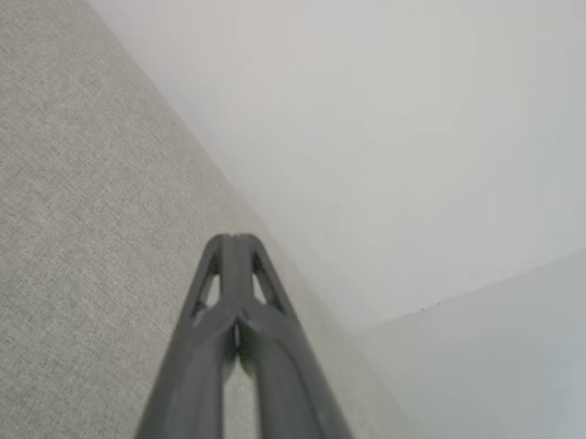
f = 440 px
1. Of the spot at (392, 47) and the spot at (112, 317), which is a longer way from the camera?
spot at (392, 47)
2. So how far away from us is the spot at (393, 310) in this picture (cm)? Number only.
90.7
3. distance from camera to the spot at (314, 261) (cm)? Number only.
81.0
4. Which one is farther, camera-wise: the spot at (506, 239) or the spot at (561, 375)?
spot at (561, 375)
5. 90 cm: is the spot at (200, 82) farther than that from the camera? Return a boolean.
false
